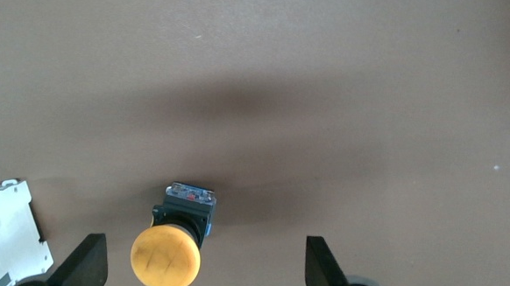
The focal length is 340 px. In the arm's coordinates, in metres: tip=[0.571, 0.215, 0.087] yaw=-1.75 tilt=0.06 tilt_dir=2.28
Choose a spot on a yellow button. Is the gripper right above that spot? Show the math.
Yellow button: at (164, 254)
Spot straight below the gripper: (221, 180)
Error right in the image ~ -0.026 m
Error up in the image ~ -0.013 m
Image right, in the arm's axes = (cos(yaw), sin(yaw)) = (cos(-1.75), sin(-1.75)) = (-0.178, -0.984)
Image up, in the arm's axes = (-sin(yaw), cos(yaw)) = (0.984, -0.178)
Move = error right * image right + error up * image up = -0.026 * (-0.178, -0.984) + (-0.013) * (0.984, -0.178) = (-0.008, 0.028) m
New position = tip + move = (0.571, 0.215) + (-0.008, 0.028) = (0.563, 0.243) m
Distance to move = sqrt((-0.008)**2 + 0.028**2) = 0.029 m
Lined up (within 0.02 m)? 0.029 >= 0.02, so no
